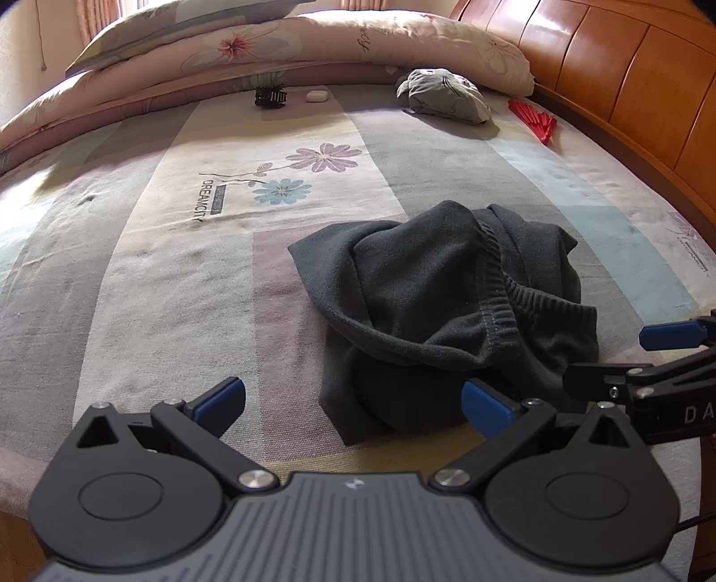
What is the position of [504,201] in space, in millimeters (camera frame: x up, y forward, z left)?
(138, 408, -205)

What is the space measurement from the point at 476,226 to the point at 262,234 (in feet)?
0.743

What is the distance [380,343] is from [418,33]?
3.076ft

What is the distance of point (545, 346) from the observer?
7.86 inches

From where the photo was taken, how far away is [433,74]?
0.577m

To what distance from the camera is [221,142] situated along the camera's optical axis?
1.667 ft

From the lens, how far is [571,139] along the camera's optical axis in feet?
2.151

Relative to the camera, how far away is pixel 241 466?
0.064m

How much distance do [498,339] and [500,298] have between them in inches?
1.18

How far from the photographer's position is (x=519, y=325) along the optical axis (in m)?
0.209

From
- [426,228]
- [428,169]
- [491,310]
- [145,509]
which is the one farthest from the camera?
[428,169]

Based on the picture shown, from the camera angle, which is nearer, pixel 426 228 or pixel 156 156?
pixel 426 228

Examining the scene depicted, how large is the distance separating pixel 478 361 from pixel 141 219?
1.355 feet

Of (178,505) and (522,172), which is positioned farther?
(522,172)

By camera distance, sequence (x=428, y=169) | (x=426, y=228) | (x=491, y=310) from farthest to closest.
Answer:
(x=428, y=169), (x=426, y=228), (x=491, y=310)

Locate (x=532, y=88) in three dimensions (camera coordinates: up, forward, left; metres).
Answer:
(0.691, 0.801, -0.575)

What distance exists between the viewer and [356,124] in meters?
0.559

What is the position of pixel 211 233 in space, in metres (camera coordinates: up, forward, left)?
(0.077, 0.342, 0.158)

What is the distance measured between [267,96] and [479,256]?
2.129 feet

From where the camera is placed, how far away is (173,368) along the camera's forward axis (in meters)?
0.234

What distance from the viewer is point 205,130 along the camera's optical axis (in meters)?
0.548

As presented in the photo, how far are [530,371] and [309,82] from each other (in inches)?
34.23
